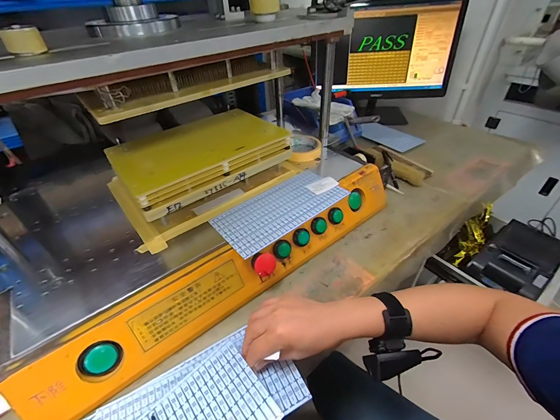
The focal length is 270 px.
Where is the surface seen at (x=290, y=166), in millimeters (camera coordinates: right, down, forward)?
(22, -95, 594)

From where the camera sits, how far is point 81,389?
320mm

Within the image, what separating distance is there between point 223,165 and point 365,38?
0.667 m

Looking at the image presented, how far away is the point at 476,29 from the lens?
79.0 centimetres

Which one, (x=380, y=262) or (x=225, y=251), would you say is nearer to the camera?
(x=225, y=251)

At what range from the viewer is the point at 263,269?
415mm

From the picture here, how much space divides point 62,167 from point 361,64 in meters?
1.082

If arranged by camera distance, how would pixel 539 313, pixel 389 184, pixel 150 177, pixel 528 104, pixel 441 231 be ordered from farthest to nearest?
pixel 528 104 → pixel 389 184 → pixel 441 231 → pixel 150 177 → pixel 539 313

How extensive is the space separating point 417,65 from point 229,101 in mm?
593

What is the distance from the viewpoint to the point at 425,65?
82.2 centimetres

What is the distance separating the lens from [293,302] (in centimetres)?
35.3

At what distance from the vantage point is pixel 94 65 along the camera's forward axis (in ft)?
0.905

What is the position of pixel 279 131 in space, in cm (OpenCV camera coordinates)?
(-0.2, -15.2, 52.4)

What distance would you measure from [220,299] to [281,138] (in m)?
0.308

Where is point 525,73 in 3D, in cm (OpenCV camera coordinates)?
(86.2, -47.8, 95.1)

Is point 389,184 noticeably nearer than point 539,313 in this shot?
No

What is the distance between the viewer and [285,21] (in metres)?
0.478

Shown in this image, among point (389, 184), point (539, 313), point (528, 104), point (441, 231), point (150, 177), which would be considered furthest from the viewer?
point (528, 104)

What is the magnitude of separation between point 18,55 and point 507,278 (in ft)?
3.021

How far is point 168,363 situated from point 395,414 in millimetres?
433

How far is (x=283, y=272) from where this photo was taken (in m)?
0.465

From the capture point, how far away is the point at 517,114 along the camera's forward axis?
111.7cm

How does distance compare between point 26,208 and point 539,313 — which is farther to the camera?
point 26,208
